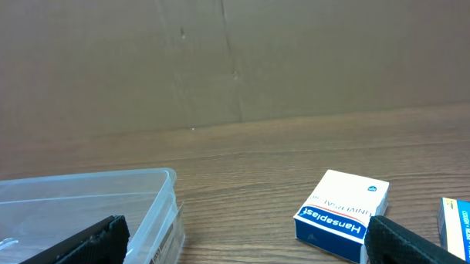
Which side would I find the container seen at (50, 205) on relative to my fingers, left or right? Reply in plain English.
The container is positioned to the gripper's left.
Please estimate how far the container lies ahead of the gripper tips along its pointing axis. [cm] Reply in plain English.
Along where the gripper points, the separation between its tips and the container is 19.6 centimetres.
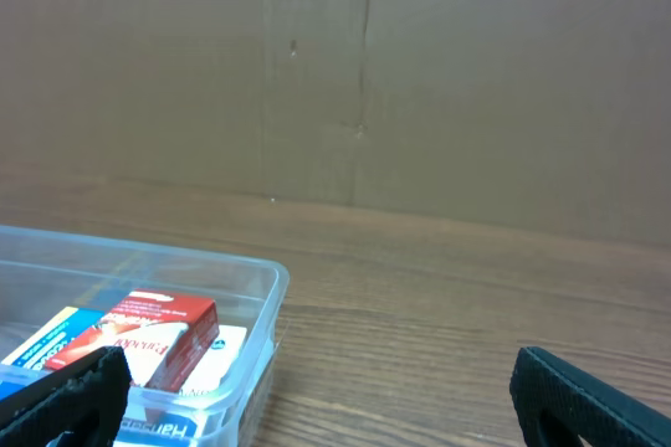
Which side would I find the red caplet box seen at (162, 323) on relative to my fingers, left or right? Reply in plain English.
The red caplet box is positioned to the gripper's left.
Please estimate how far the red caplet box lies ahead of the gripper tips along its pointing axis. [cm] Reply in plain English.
Along where the gripper points, the separation between its tips and the red caplet box is 14.3 centimetres.
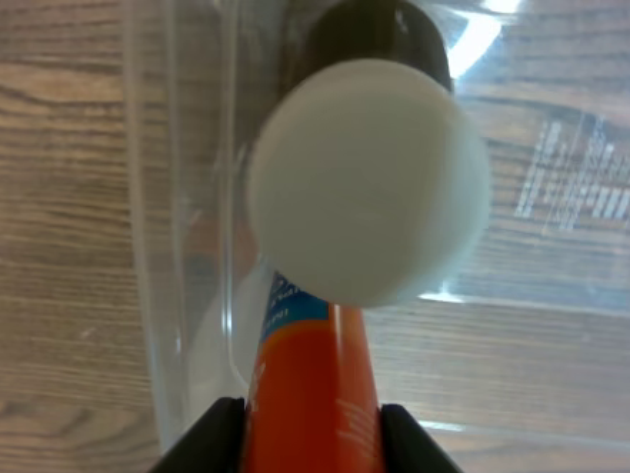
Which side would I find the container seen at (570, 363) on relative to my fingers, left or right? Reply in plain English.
The container is positioned to the gripper's right.
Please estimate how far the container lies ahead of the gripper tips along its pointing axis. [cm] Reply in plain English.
Along where the gripper points, the separation between its tips and the container is 9.0 centimetres.
